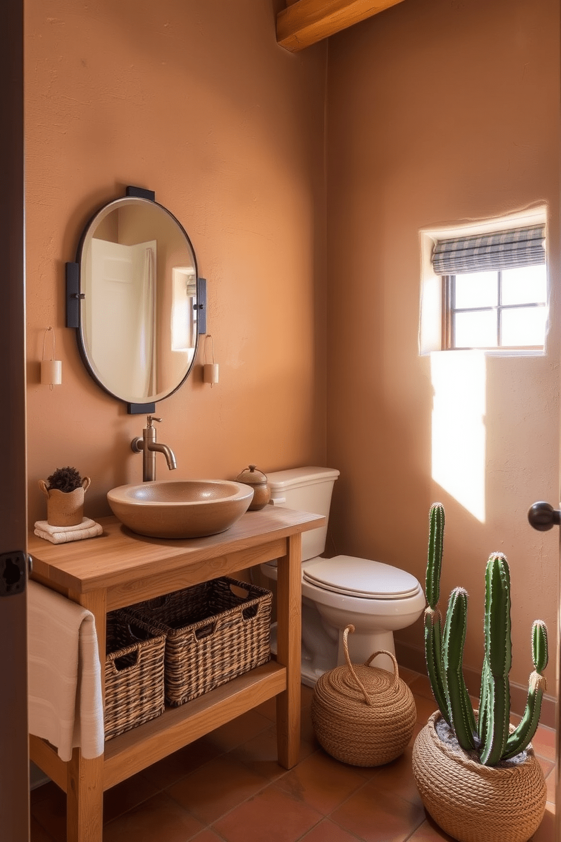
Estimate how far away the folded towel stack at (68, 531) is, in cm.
170.2
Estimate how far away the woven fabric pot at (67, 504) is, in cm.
172.6
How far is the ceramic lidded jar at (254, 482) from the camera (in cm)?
220.9
